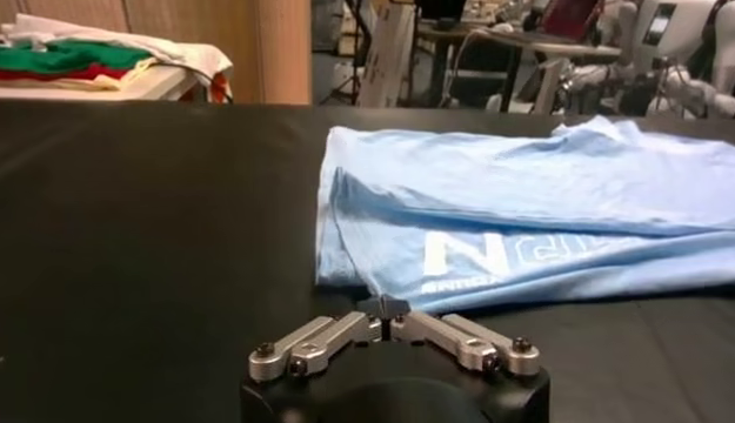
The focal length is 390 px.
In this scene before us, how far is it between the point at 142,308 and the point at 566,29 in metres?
1.944

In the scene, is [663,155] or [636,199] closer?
[636,199]

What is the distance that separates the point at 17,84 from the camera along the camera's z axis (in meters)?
0.559

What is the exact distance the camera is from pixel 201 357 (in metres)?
0.193

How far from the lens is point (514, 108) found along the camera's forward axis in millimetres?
2664

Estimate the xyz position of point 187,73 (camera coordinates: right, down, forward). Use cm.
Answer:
(-37.7, -28.9, 80.2)

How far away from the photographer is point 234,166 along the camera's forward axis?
38.6 cm

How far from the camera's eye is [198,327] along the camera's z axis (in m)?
0.210

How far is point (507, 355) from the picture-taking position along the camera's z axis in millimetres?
156

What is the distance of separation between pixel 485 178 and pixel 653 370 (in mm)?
225

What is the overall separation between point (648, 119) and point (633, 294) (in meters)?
0.518

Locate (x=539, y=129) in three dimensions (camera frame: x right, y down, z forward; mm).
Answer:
(244, -116, 546)

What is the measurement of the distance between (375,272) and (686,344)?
183 mm

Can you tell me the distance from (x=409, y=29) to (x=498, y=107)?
1063mm

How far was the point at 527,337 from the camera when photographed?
0.218 m

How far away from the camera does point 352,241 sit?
0.268 metres

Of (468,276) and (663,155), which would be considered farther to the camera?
(663,155)

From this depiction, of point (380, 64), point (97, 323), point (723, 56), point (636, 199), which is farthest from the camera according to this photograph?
point (380, 64)

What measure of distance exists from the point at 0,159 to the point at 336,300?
37.2cm

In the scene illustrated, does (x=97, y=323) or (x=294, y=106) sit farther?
(x=294, y=106)

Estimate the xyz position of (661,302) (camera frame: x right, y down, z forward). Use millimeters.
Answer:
(192, 59, 249)

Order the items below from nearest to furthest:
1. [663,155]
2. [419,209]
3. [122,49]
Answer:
[419,209], [663,155], [122,49]

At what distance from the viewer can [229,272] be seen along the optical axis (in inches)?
9.86
